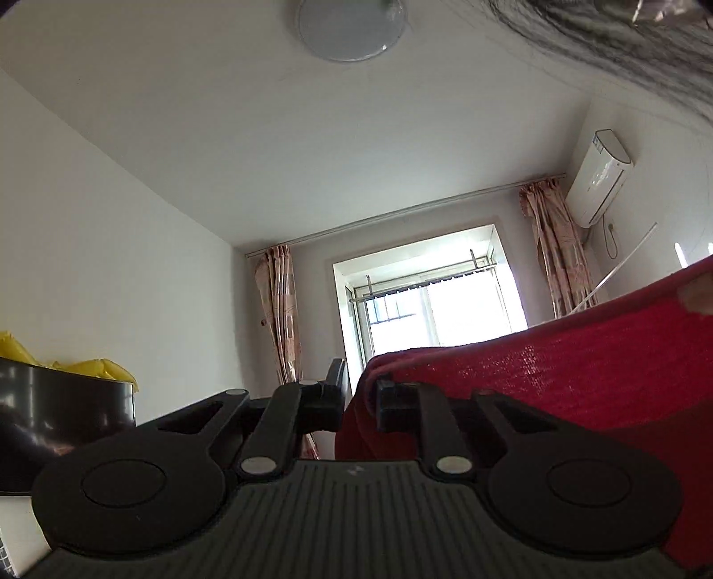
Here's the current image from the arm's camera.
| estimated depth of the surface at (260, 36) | 1.19 metres |
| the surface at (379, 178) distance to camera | 2.37 metres |
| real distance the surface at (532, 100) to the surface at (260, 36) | 1.76 metres |
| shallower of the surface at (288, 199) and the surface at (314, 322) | the surface at (288, 199) |
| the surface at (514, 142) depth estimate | 2.16 metres |
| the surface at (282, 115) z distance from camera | 1.68 metres |
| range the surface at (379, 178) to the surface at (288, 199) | 0.69 metres |
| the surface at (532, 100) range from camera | 1.78 metres |
